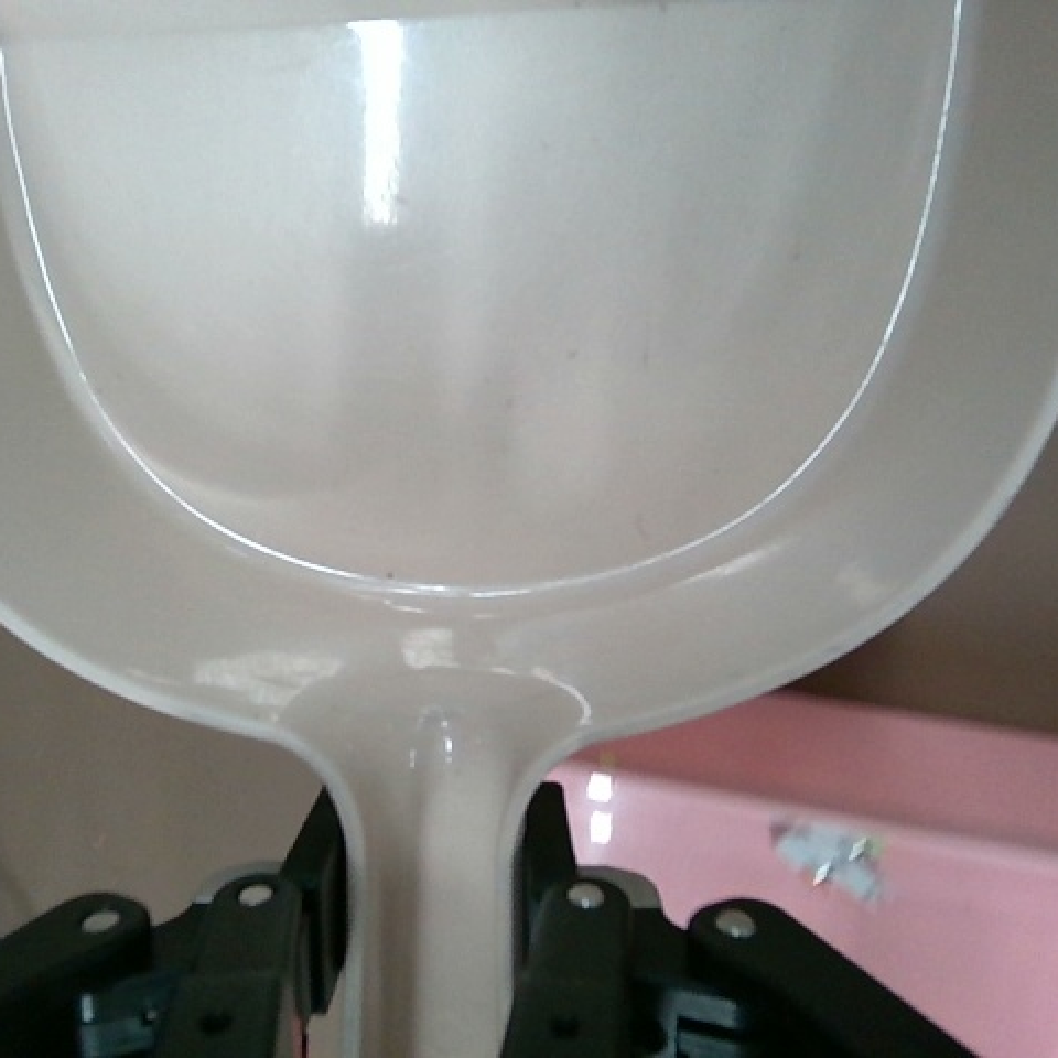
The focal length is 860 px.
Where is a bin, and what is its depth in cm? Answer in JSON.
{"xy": [1019, 926], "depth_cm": 37.4}
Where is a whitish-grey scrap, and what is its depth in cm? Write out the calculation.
Position in the image: (829, 856)
Endpoints: (772, 837), (879, 873)
Span in pixels = sqrt((879 - 772)^2 + (873 - 837)^2) = 113 px
True span ≈ 4.9 cm
Depth = focal length * true span / span in pixels = 860 * 4.9 / 113 = 37.3 cm
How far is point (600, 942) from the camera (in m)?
0.105
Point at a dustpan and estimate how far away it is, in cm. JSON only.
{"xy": [463, 311], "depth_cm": 19.3}
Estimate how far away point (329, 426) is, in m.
0.198
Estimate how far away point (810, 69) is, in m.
0.175
